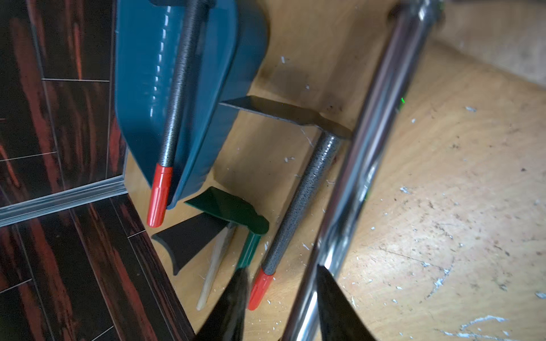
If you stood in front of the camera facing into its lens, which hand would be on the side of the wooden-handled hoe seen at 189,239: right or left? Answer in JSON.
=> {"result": "right"}
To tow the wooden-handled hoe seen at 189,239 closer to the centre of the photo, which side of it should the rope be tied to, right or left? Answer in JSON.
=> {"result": "right"}
